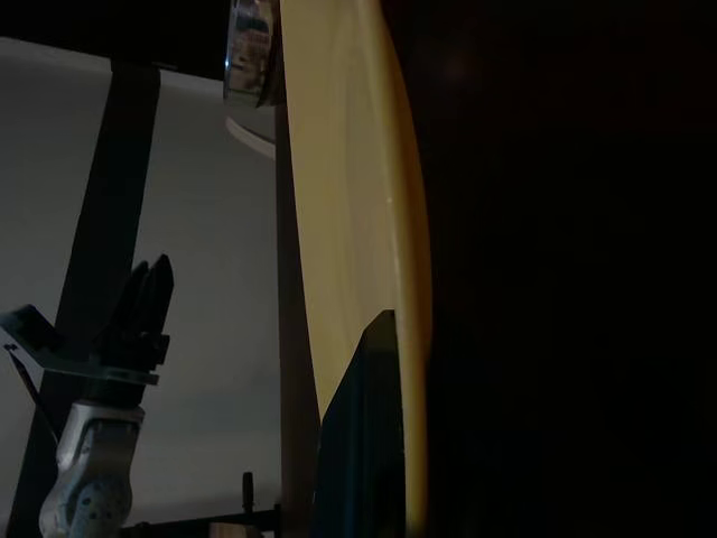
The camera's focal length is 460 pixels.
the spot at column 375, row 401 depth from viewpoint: 6.9 cm
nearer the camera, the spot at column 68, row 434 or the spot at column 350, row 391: the spot at column 350, row 391
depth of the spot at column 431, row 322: 7.1 cm
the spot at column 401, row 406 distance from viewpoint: 6.7 cm
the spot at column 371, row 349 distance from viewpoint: 7.7 cm
